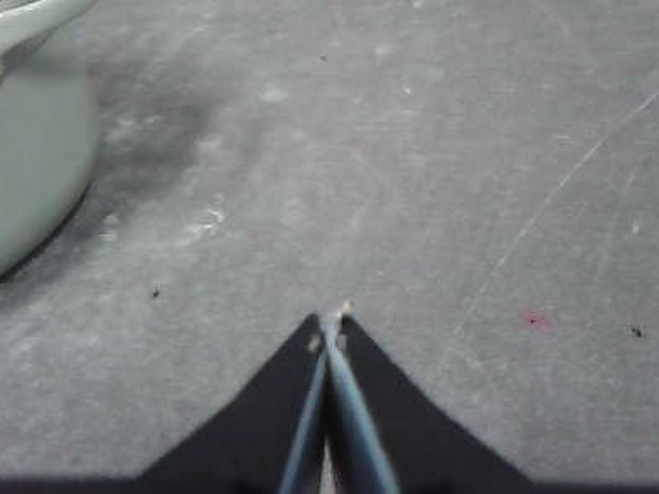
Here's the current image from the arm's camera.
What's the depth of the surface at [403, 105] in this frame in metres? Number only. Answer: 0.446
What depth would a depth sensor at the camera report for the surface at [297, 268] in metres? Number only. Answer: 0.337
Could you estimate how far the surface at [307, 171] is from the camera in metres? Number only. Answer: 0.400
